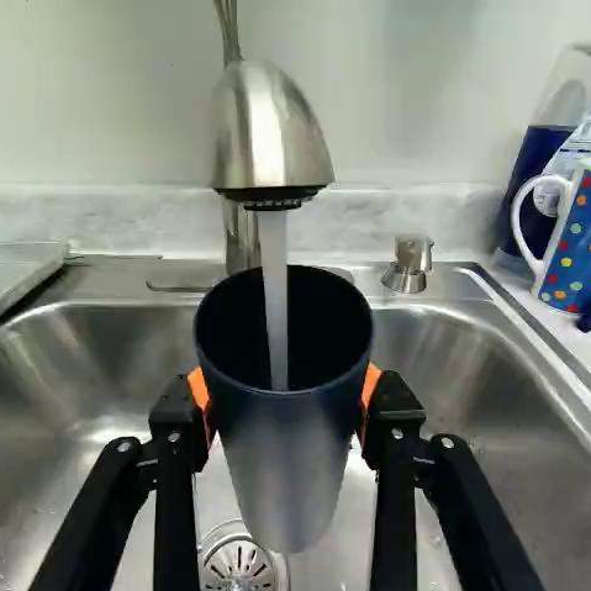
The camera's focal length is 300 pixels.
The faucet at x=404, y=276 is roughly 4.0 centimetres across.
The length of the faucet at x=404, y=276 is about 6.6 centimetres.
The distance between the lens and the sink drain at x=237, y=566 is 32.3 centimetres.
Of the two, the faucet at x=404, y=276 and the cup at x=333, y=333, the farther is the faucet.
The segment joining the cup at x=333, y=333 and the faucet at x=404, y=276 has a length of 24.2 centimetres.
